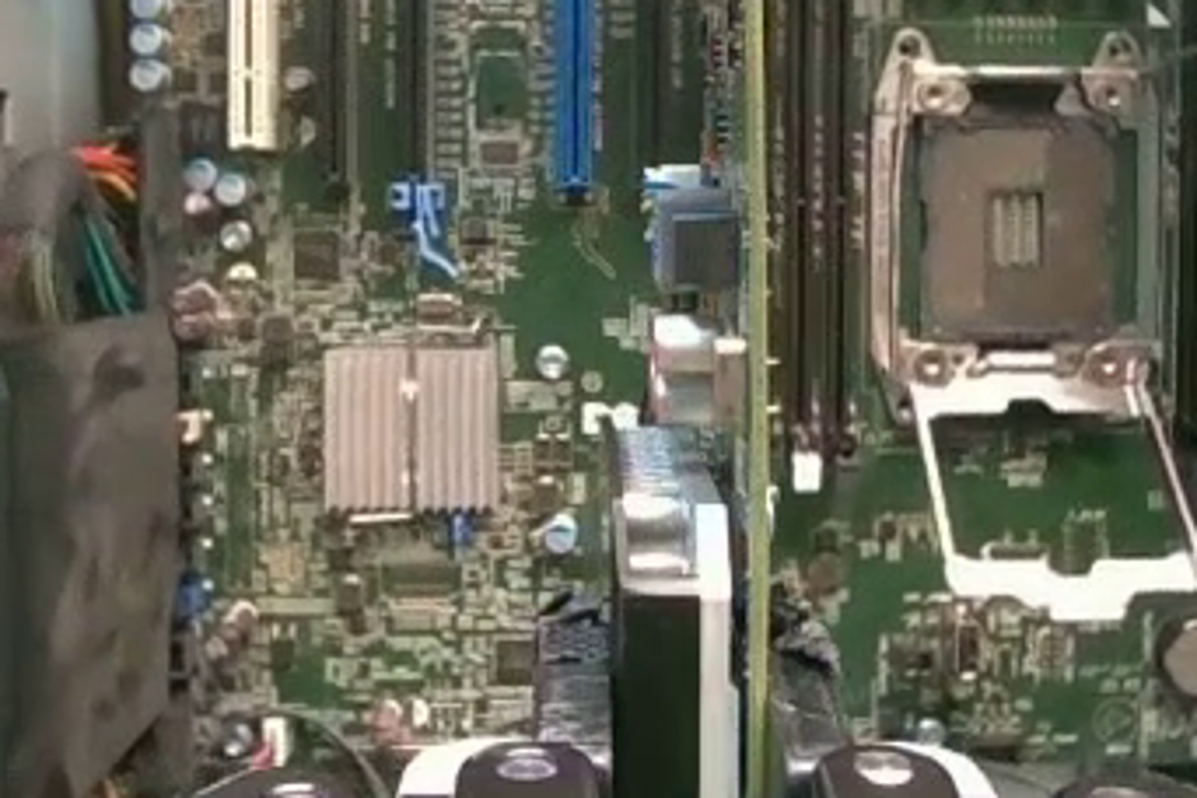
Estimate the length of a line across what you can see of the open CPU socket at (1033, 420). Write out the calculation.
True size ≈ 13.9 cm
Opposite edges: (999, 63), (1053, 616)
Size in the image = sqrt((1053 - 999)^2 + (616 - 63)^2) = 556 px
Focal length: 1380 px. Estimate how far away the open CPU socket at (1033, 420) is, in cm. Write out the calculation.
Depth = focal length * true size / size in the image = 1380 * 13.9 / 556 = 34.5 cm
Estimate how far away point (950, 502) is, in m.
0.364
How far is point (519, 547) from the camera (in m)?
0.361
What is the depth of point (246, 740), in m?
0.359
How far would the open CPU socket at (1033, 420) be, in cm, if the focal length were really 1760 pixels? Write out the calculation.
Depth = focal length * true size / size in the image = 1760 * 13.9 / 556 = 44.0 cm
